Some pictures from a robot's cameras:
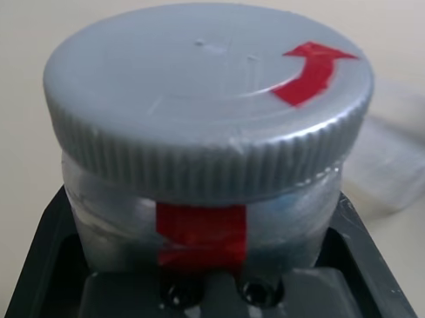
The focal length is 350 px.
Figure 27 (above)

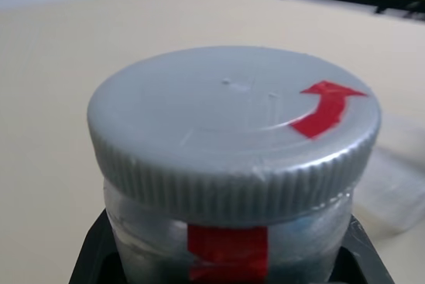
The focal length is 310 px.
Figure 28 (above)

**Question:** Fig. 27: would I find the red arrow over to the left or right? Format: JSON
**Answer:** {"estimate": "right"}

